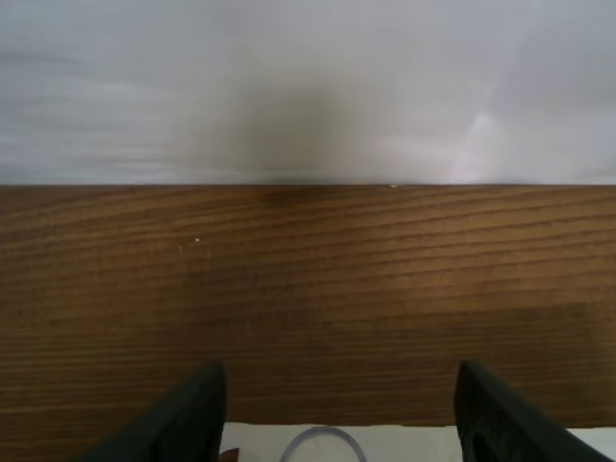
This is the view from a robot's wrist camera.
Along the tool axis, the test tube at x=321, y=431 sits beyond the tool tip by 5.8 cm.
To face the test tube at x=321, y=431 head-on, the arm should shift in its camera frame down.
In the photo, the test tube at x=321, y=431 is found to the left of the gripper.
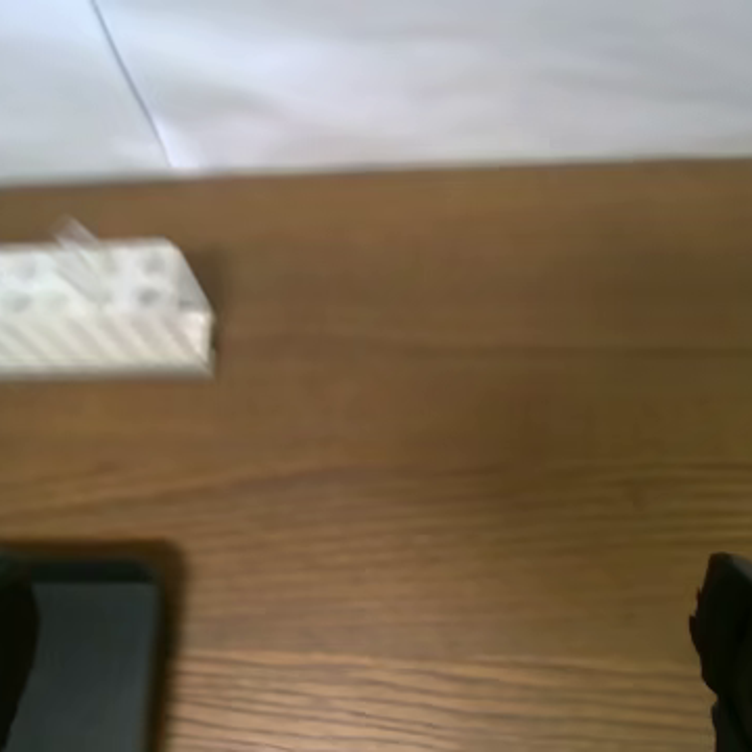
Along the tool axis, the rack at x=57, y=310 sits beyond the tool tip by 32.7 cm.
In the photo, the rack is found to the left of the gripper.
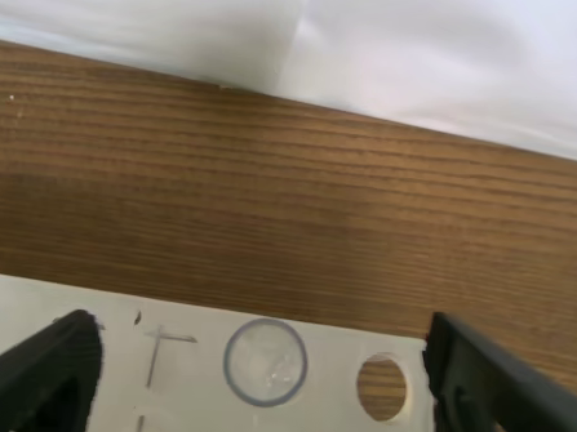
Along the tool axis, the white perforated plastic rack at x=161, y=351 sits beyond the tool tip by 6.9 cm.
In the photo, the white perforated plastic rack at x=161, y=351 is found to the left of the gripper.
